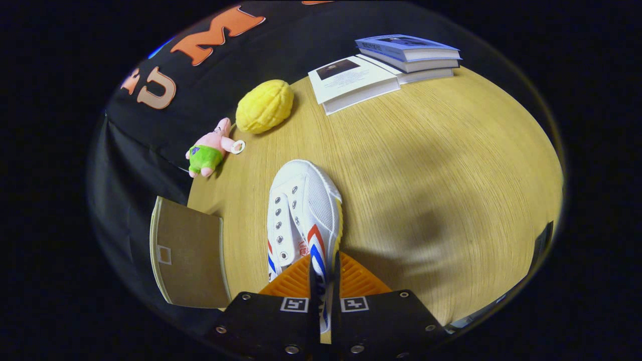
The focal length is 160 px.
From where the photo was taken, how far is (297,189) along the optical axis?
0.155m

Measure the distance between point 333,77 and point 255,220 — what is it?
1.271ft

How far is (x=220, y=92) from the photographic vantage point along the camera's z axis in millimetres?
508

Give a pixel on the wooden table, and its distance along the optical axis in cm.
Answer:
(426, 175), 17.1 cm

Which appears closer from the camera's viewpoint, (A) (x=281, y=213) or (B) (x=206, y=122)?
(A) (x=281, y=213)

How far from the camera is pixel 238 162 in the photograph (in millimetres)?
396

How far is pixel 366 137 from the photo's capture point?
0.231 meters

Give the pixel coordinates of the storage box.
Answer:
(187, 255)

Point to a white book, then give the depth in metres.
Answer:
(351,80), 0.260 metres

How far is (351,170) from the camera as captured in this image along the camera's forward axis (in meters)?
0.224

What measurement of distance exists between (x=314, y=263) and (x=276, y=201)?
0.281 feet

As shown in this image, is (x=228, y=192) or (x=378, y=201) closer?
(x=378, y=201)

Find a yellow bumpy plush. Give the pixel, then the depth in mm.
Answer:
(264,106), 301 mm

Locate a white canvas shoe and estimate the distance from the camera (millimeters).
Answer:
(301, 210), 141 millimeters

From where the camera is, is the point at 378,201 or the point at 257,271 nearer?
the point at 378,201

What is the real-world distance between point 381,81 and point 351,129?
0.125 m

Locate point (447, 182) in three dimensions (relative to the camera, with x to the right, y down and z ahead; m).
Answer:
(0.143, -0.007, 0.155)

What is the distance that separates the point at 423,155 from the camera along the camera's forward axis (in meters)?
0.180

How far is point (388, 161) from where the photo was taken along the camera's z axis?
0.662 ft

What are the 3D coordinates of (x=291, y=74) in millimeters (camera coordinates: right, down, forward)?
(-135, -517, 503)

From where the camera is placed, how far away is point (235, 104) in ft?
1.959

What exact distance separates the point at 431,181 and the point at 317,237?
0.148m
